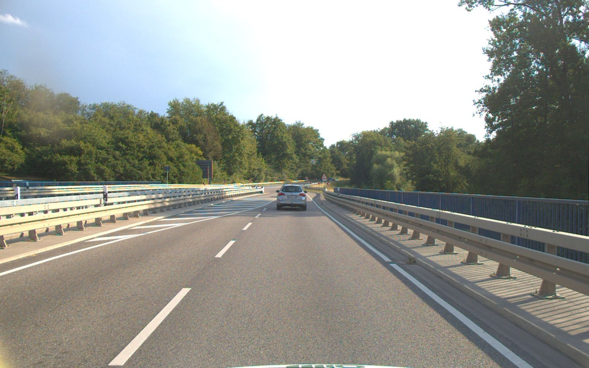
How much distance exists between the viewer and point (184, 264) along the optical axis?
9209mm

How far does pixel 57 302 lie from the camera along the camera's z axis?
244 inches

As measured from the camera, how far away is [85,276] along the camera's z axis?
8.04m

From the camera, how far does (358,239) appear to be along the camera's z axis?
13948 millimetres

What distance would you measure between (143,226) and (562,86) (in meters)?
45.3

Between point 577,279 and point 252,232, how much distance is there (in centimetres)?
1110

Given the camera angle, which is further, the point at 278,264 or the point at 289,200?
the point at 289,200

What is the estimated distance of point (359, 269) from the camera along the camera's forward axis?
353 inches

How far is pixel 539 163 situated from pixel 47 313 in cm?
5155

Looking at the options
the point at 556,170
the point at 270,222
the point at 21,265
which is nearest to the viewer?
the point at 21,265

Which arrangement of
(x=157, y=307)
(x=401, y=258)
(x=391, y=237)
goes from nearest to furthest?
(x=157, y=307) < (x=401, y=258) < (x=391, y=237)

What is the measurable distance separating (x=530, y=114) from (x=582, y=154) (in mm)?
9056

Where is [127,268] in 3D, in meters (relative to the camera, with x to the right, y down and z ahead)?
(-3.05, 1.47, 8.78)

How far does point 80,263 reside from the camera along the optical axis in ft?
30.3

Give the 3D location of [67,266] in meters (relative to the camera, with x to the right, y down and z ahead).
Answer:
(-4.15, 1.45, 8.86)

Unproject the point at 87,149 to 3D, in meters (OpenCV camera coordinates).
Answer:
(-31.07, -4.46, 72.60)

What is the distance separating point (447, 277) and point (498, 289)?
1.28 metres

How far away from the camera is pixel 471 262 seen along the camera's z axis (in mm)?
9006

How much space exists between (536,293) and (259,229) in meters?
11.1

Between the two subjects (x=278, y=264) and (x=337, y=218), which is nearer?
(x=278, y=264)

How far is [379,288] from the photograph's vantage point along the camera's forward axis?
736 cm

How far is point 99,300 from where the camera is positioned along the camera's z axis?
6301 mm
